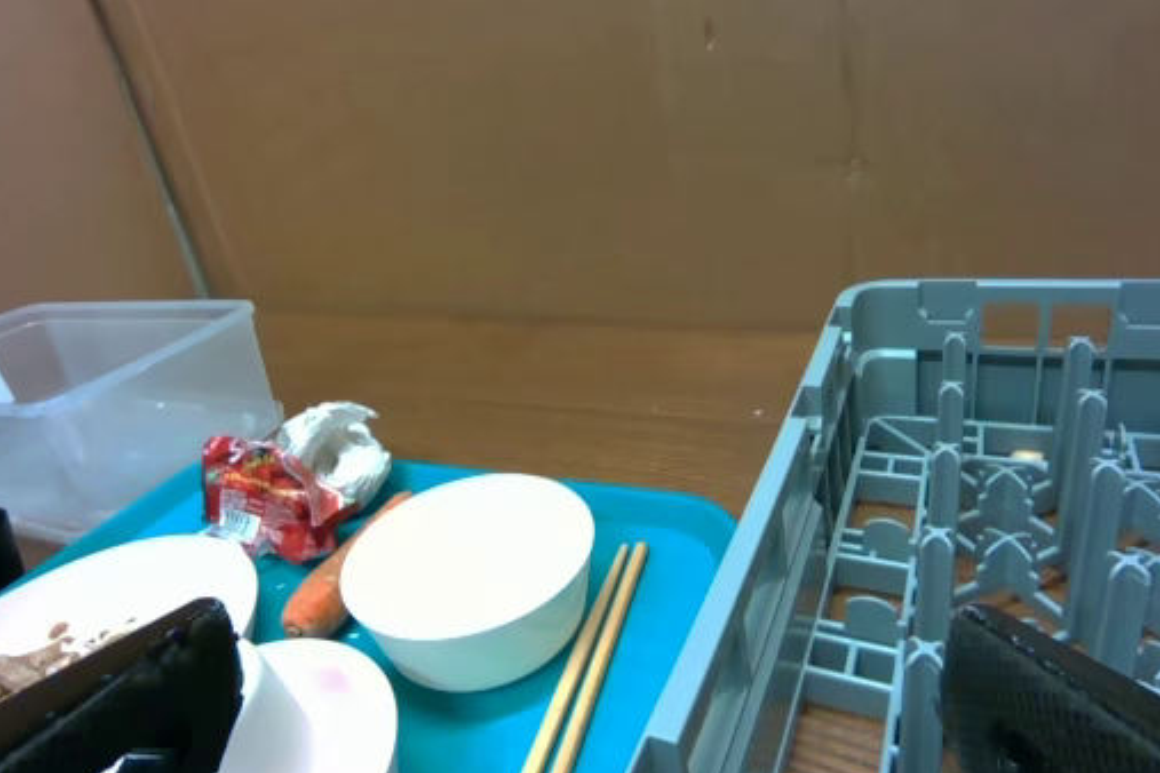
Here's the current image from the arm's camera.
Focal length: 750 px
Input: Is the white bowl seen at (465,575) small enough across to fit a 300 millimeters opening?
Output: yes
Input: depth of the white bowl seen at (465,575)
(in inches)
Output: about 13.6 inches
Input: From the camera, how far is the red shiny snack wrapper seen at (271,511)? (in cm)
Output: about 45.5 centimeters
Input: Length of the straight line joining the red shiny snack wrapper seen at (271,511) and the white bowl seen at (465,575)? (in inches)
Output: about 7.0 inches
